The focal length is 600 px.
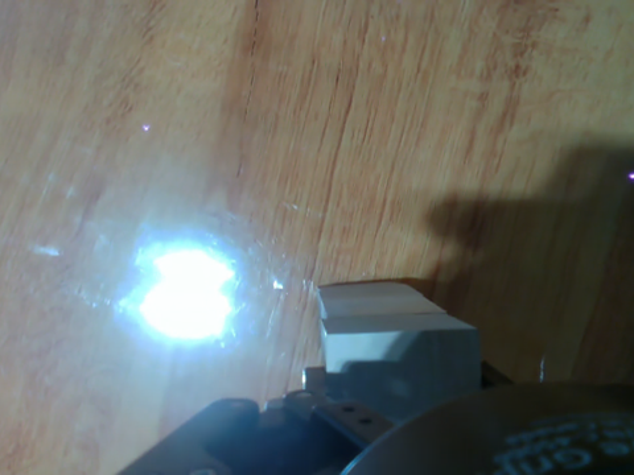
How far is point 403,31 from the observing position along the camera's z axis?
39.6 centimetres

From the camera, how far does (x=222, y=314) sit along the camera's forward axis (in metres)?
0.386

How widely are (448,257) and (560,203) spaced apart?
8.1 centimetres

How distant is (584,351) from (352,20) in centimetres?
26.4

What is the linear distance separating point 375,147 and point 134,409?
23.1cm

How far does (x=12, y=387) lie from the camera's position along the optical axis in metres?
0.379

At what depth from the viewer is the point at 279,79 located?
1.284 feet

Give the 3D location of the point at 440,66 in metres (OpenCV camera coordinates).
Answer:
(0.081, -0.112, 0.396)

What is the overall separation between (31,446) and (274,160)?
0.242m

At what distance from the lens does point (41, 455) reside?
0.378 m

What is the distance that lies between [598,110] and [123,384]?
35.7 cm

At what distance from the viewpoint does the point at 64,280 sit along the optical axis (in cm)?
38.2

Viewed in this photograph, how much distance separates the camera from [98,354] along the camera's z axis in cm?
38.2

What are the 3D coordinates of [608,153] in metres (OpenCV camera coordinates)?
(0.190, -0.055, 0.399)

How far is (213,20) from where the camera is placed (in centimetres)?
39.1

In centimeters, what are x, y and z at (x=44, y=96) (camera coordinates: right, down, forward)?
(-17.8, -9.2, 38.6)

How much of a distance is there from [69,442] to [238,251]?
16.3 cm

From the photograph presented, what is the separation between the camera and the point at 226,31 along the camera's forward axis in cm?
39.1
